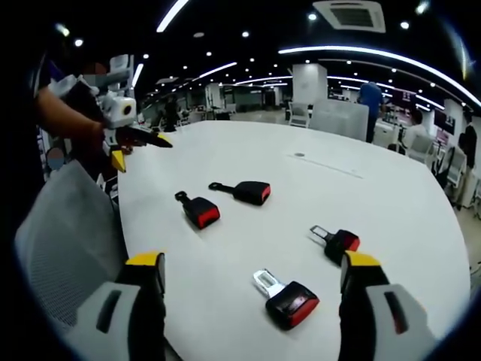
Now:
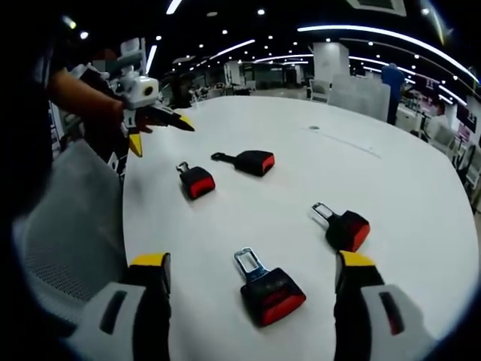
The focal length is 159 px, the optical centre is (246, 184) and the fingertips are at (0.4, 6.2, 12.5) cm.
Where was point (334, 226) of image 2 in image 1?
[330, 243]
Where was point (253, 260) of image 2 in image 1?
[271, 278]
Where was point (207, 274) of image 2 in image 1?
[229, 296]
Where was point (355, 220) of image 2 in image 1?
[347, 237]
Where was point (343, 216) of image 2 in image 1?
[337, 234]
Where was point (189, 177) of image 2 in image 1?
[194, 208]
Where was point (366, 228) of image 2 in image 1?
[356, 242]
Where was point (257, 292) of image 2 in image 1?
[280, 302]
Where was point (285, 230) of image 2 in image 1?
[290, 251]
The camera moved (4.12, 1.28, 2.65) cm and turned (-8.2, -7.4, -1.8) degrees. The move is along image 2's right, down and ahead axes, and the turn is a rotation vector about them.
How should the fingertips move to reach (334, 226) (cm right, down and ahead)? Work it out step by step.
In image 1: (330, 243)
Lens distortion: too large to triangulate
Depth ≈ 15.8 cm
Right of the camera ≈ 10.1 cm
Down from the camera ≈ 4.9 cm
From the fingertips = (right, down, depth) - fingertips = (10.1, 4.9, 15.8) - (0.4, 6.2, 12.5) = (9.7, -1.3, 3.3) cm
Between the fingers? no
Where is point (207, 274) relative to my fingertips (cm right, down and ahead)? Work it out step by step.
In image 1: (229, 296)
Lens distortion: large, but it has little effect on this depth
With the camera's turn undone = (229, 296) rotated by (8.2, 7.4, 1.8) degrees = (247, 264)
Parallax in x = 247 - 207 = 40 px
Pixels from centre = 247 - 246 = 1 px
Depth = (focal length * move right - pixels from centre * move ahead) / parallax = (159 * 4.12 - 1 * 2.65) / 40 = (655.08 - 2.65) / 40 = 652.43 / 40 = 16.3 cm
Right of the camera ≈ -4.6 cm
Down from the camera ≈ 10.7 cm
From the fingertips = (right, down, depth) - fingertips = (-4.6, 10.7, 16.3) - (0.4, 6.2, 12.5) = (-5.0, 4.5, 3.8) cm
Between the fingers? no
